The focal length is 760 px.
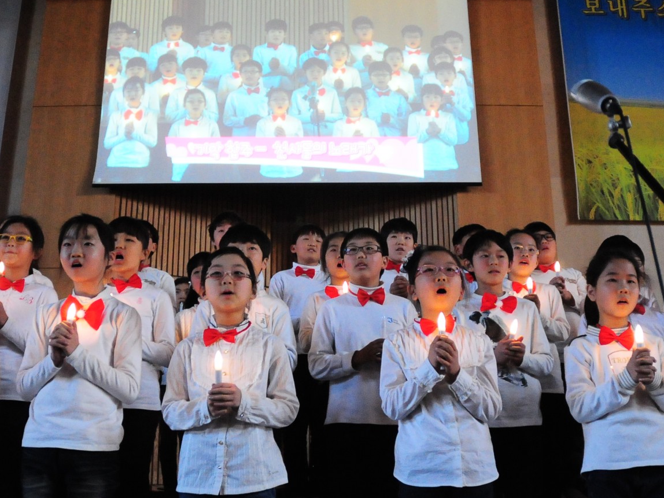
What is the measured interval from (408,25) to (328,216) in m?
1.86

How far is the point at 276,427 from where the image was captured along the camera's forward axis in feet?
9.02

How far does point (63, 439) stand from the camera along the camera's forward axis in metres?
2.73

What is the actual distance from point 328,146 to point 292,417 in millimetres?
3621

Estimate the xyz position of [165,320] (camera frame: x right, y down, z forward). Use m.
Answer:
(-0.76, 0.33, 3.47)

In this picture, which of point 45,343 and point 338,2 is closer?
point 45,343

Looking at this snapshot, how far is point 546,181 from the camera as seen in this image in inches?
252

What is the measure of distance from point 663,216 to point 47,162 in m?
5.16

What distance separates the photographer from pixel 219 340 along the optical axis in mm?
2878

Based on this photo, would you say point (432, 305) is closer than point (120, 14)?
Yes

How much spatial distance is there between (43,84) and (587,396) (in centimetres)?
551

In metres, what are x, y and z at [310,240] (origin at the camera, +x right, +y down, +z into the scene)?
(-0.13, -0.05, 4.46)

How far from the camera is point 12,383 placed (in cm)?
328

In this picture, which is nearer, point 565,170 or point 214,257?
point 214,257

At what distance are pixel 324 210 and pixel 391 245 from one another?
2.77 metres

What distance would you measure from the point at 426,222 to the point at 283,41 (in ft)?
6.51

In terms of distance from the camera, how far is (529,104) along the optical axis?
259 inches

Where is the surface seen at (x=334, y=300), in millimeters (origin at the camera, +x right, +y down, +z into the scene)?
(9, 241, 3583)

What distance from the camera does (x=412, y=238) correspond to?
4414 millimetres

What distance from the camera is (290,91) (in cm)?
625

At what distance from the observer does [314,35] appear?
21.3 feet
